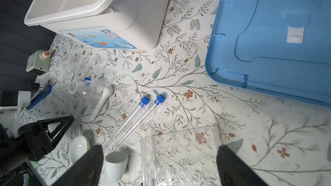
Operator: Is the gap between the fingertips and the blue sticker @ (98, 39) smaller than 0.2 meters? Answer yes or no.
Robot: no
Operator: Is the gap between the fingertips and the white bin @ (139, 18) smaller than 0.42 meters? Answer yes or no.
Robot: yes
